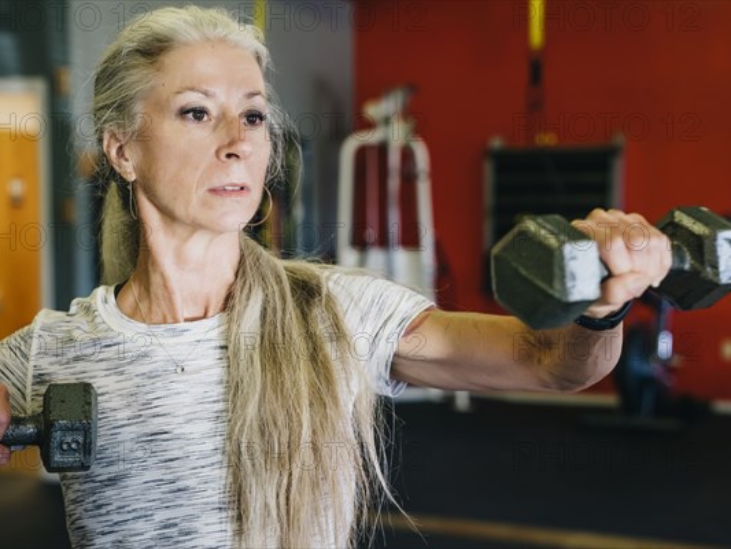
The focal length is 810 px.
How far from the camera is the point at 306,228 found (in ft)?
15.2

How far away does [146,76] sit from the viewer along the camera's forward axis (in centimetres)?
104

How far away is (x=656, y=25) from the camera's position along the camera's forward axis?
14.5ft

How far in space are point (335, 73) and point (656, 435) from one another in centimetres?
297

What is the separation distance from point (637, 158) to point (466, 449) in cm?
222

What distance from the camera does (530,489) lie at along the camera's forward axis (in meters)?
3.53

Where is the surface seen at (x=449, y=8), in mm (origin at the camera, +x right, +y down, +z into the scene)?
(541, -1716, 5226)

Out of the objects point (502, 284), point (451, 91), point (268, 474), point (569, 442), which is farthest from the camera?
point (451, 91)

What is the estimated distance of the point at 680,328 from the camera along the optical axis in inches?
200

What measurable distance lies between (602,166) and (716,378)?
1469mm

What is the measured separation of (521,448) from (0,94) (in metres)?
3.12

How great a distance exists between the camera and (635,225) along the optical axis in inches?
27.8

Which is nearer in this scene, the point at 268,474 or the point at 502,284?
the point at 502,284

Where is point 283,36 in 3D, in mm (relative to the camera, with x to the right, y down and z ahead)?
(-424, -1227, 4176)

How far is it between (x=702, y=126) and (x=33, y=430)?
4536mm

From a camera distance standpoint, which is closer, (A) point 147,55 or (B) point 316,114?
(A) point 147,55

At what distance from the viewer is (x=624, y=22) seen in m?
4.59

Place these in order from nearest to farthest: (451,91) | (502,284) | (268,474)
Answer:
1. (502,284)
2. (268,474)
3. (451,91)

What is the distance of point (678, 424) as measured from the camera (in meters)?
4.53

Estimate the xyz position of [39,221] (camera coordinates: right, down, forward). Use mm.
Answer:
(-1582, -256, 3935)

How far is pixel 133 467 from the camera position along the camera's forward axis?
3.38 feet

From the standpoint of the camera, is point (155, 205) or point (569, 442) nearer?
point (155, 205)

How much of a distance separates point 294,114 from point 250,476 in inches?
153
